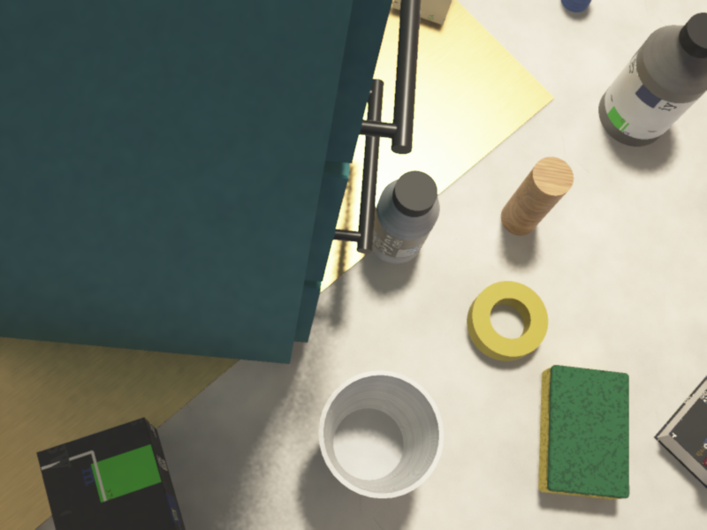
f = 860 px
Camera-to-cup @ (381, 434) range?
24.9 in.

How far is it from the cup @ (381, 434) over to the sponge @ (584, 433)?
5.8 in.

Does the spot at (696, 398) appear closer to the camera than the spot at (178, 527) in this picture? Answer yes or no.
No.

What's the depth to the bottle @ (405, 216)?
23.6 in.

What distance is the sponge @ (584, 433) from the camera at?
24.6 in.

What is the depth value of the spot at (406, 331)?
26.1 in.

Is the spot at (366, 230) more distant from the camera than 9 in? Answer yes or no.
Yes.

